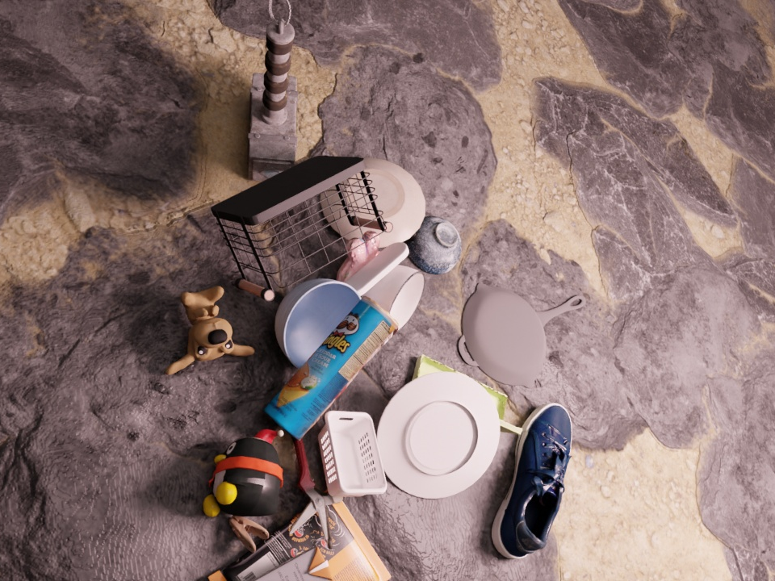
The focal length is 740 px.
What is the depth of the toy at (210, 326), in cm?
107.1
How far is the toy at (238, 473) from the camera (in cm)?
102.5
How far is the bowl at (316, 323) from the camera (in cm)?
115.1
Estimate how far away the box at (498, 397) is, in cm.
126.2
